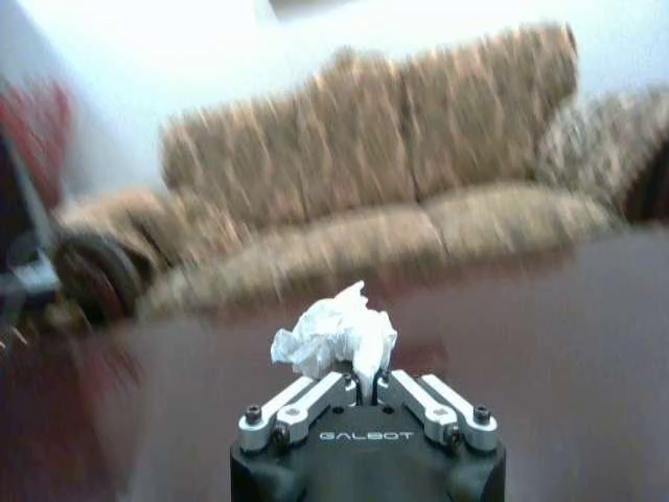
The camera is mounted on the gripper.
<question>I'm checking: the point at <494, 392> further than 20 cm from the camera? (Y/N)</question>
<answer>Y</answer>
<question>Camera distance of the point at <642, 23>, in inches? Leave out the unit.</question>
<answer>66.5</answer>
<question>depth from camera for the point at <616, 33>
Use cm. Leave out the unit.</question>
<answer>170.9</answer>
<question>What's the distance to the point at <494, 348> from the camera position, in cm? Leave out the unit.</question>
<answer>44.3</answer>
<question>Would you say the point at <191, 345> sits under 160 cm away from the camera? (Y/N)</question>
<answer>Y</answer>
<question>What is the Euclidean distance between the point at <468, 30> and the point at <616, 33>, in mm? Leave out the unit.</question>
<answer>729</answer>
